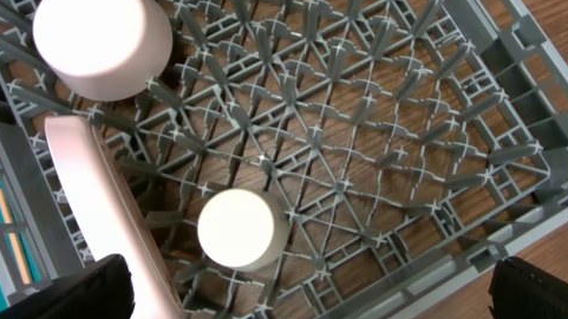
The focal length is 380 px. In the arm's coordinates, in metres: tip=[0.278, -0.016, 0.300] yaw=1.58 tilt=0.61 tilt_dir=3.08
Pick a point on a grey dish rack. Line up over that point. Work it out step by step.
Grey dish rack: at (379, 73)
Where the gripper would land: (299, 225)
Gap right in the picture ≈ 0.087 m
Gap up in the picture ≈ 0.164 m
Picture right, in the arm's axes = (cos(yaw), sin(yaw)) = (cos(1.58), sin(1.58)) = (-0.009, 1.000)
Picture up, in the arm's axes = (-sin(yaw), cos(yaw)) = (-1.000, -0.009)
Move = gap right × picture right + gap up × picture up = 0.087 × (-0.009, 1.000) + 0.164 × (-1.000, -0.009) = (-0.165, 0.086) m
New position = tip + move = (0.278, -0.016) + (-0.165, 0.086) = (0.113, 0.070) m
Distance to move = √((-0.165)² + 0.086²) = 0.186 m
Lined up before the move (within 0.02 m)? 0.186 ≥ 0.02, so no
